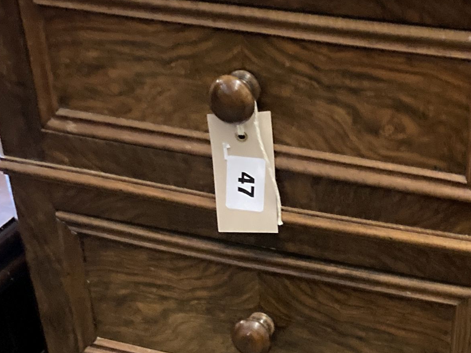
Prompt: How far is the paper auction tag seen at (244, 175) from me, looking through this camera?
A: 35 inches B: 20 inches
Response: A

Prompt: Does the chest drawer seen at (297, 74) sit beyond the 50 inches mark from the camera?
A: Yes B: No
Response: B

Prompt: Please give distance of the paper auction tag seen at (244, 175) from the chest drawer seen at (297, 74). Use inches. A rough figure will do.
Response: 3 inches

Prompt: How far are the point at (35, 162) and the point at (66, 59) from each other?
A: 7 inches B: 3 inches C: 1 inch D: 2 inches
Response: B

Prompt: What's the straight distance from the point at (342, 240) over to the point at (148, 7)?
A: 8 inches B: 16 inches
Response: A

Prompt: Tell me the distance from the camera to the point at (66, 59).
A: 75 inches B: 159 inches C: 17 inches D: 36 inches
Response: D

